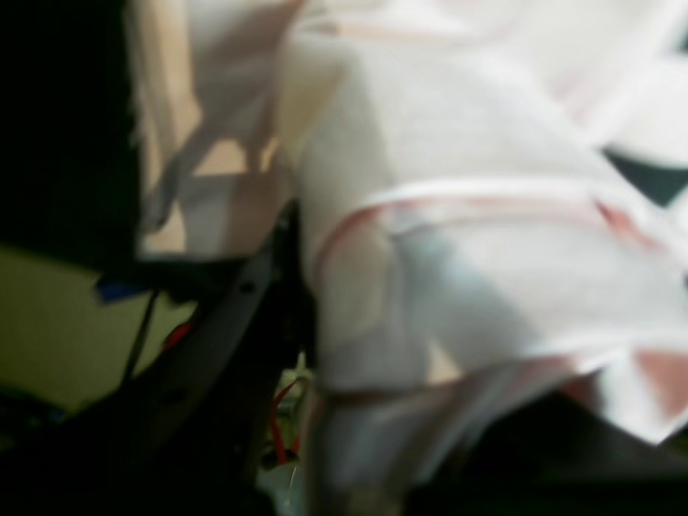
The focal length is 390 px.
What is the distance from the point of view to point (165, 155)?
5.98 inches

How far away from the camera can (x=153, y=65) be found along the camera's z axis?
0.453 ft

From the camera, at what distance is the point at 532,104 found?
12.7 centimetres

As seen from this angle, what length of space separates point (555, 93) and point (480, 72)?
27 millimetres

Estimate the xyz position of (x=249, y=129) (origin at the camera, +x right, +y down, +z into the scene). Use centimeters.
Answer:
(-3.4, -4.6, 14.0)

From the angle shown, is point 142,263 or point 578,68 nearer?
point 578,68

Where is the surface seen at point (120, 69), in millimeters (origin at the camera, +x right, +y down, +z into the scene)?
(-81, -68, 140)

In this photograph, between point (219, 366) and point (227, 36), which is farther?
point (227, 36)

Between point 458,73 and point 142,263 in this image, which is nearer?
point 458,73

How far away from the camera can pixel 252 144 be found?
143 mm

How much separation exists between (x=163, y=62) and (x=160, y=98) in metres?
0.01

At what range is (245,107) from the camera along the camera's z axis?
135 millimetres

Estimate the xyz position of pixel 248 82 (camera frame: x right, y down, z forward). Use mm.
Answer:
(-32, -58, 130)

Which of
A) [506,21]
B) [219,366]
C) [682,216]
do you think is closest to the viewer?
[219,366]

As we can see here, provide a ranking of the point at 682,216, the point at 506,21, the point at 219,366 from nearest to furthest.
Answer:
the point at 219,366 < the point at 506,21 < the point at 682,216

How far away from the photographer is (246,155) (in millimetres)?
146

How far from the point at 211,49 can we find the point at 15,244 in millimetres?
147

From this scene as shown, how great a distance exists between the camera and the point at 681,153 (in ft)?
0.48

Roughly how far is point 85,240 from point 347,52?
0.15 meters

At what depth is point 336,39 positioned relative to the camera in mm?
117

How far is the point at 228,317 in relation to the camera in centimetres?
7.5

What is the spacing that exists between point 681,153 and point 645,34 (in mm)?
49
